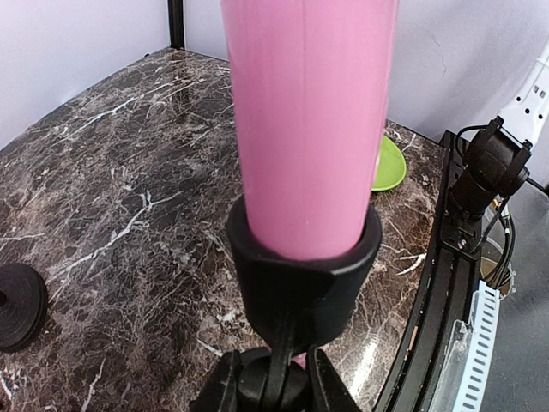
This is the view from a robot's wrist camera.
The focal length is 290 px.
Input: Is it the point at <311, 176> or the point at <234, 152> that's closer to the camera?
(A) the point at <234, 152> (B) the point at <311, 176>
Output: (B)
Input: Is it the point at <268, 192> or the point at <44, 131> that's closer to the camera?
(A) the point at <268, 192> (B) the point at <44, 131>
Output: (A)
Input: Is it the point at <492, 257> or the point at <376, 360> that's closer to the camera?
(A) the point at <492, 257> (B) the point at <376, 360>
Output: (B)
Input: Can you estimate how far the point at <268, 192> is from the point at <492, 257>?
(A) 1401 mm (B) 430 mm (C) 945 mm (D) 638 mm
Output: (B)
Input: From this vantage point, how far off is the point at <323, 265>?
(A) 66 mm (B) 27 mm (C) 42 mm
Output: (A)
Input: Could you tell me how far apart the point at <44, 131> and the point at <311, 176> really are?
(A) 926 mm (B) 583 mm
Output: (B)
